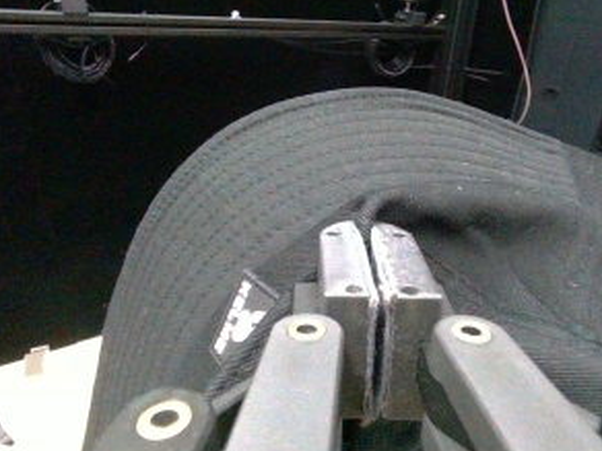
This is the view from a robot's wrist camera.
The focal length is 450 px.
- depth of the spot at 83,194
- 111.3 centimeters
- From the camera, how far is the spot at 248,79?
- 119.1 centimeters
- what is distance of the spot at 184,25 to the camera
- 98.6 centimeters
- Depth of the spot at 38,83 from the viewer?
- 96.3 centimeters
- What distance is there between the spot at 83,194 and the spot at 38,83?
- 27.2 centimeters
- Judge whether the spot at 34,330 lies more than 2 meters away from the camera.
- No
